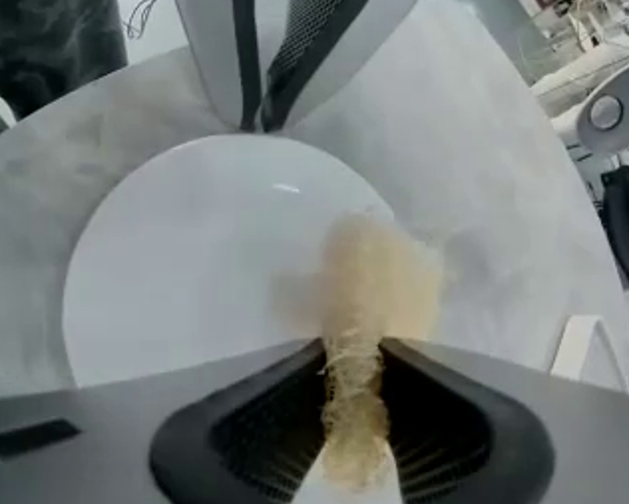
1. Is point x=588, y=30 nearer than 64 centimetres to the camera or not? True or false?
False.
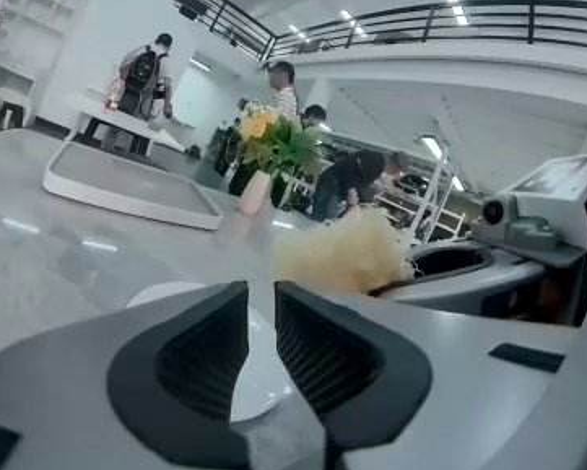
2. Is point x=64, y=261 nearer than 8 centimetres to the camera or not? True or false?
False.
